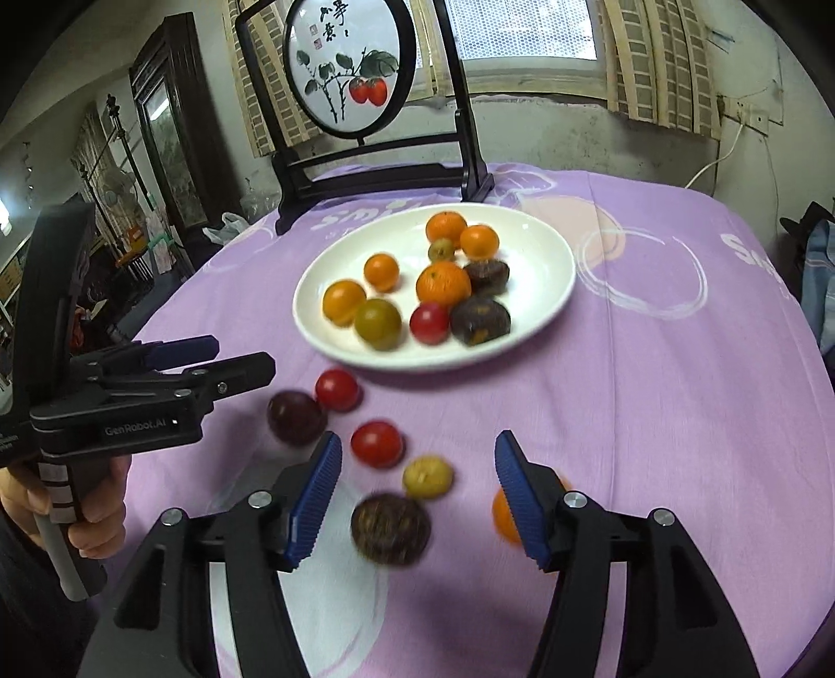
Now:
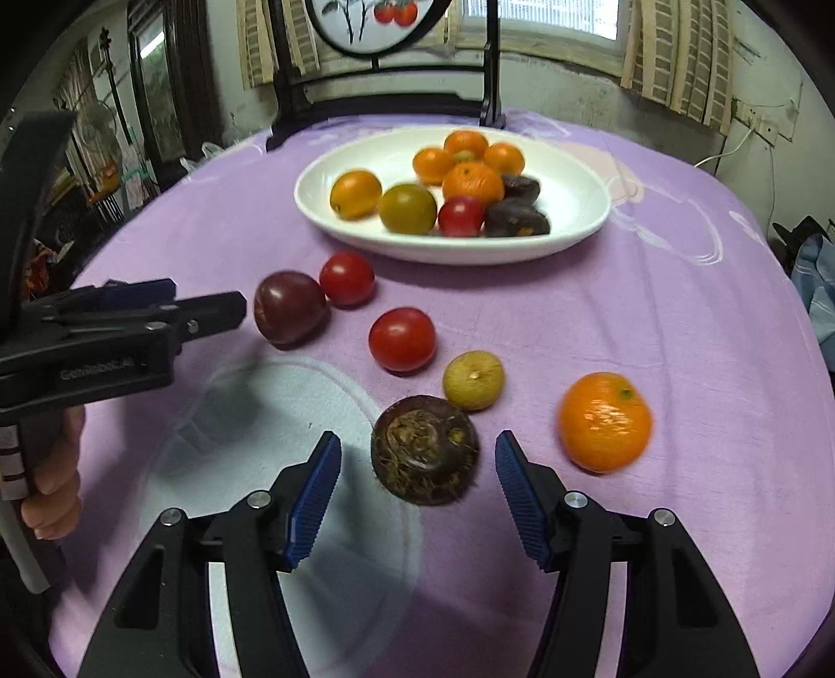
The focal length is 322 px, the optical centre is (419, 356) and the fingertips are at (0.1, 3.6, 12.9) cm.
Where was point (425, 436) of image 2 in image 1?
[383, 524]
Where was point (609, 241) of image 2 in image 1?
[577, 316]
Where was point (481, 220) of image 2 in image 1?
[447, 323]
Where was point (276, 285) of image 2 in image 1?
[280, 403]
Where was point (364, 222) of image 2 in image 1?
[352, 329]
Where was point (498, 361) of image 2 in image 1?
[444, 463]
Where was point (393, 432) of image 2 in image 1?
[362, 519]
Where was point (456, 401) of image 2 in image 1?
[411, 495]
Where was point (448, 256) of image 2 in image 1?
[416, 367]
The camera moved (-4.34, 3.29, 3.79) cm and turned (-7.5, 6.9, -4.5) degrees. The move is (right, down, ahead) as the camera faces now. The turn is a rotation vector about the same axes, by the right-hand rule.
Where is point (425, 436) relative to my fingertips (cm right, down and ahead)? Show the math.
Match in image 1: (383, 524)
Lens distortion: large, but it has little effect on this depth
Without the rotation = (383, 524) rotated by (7.5, -6.9, 4.5) degrees = (335, 472)
Parallax in x = 335 - 425 = -90 px
Pixels from centre = 335 - 419 = -84 px
Depth = (focal length * move right - pixels from centre * move ahead) / parallax = (322 * (-4.34) - (-84) * 3.79) / (-90) = (-1397.48 - (-318.36)) / (-90) = -1079.12 / (-90) = 12.0 cm
Right of the camera = (x - centre x) * depth / focal length = (425 - 419) * 12.0 / 322 = 0.2 cm
Down from the camera = (y - centre y) * depth / focal length = (436 - 356) * 12.0 / 322 = 3.0 cm
From the fingertips = (right, down, depth) - fingertips = (0.2, 3.0, 12.0) - (0.1, 3.6, 12.9) = (0.1, -0.6, -0.9) cm
Would closing now pinch that exact spot? yes
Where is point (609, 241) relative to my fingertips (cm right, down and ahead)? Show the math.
Match in image 1: (577, 316)
Lens distortion: too large to triangulate
Depth by eye: about 20.4 cm
Right of the camera: about 14.5 cm
Down from the camera: about -8.8 cm
From the fingertips = (right, down, depth) - fingertips = (14.5, -8.8, 20.4) - (0.1, 3.6, 12.9) = (14.4, -12.4, 7.5) cm
Would closing now pinch that exact spot? no
